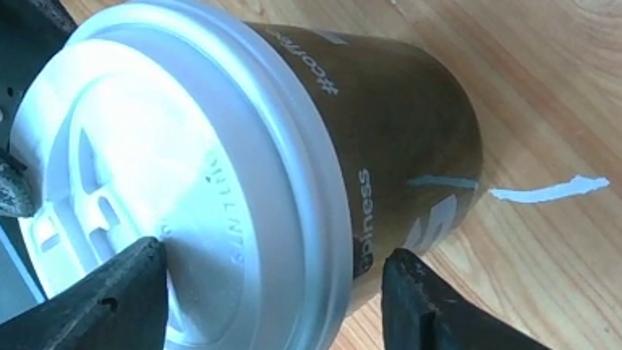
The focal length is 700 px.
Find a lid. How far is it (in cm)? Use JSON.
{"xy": [174, 146], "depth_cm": 13.1}
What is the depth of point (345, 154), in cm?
13.8
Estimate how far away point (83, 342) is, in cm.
9.1
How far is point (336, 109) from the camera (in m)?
0.141
